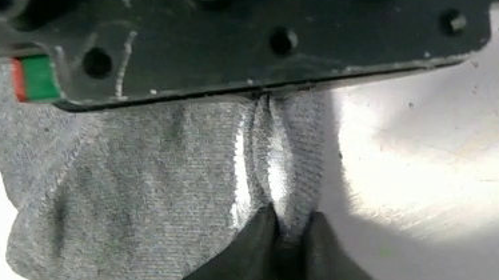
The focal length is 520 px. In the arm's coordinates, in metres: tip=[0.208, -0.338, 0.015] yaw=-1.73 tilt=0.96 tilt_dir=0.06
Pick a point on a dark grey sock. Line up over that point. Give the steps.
Dark grey sock: at (143, 191)
Spot straight below the gripper: (293, 216)
Offset right in the picture ≈ -0.053 m
Offset up in the picture ≈ 0.007 m
Picture right, in the arm's axes = (cos(yaw), sin(yaw)) = (cos(-1.73), sin(-1.73)) = (-0.159, -0.987)
Picture up, in the arm's axes = (-sin(yaw), cos(yaw)) = (0.987, -0.159)
Move = offset right × picture right + offset up × picture up = -0.053 × (-0.159, -0.987) + 0.007 × (0.987, -0.159) = (0.015, 0.051) m
Goal = tip + move = (0.208, -0.338) + (0.015, 0.051) = (0.223, -0.287) m
Length of the move = √(0.015² + 0.051²) = 0.053 m
Already lined up (within 0.02 m)? 0.053 ≥ 0.02, so no
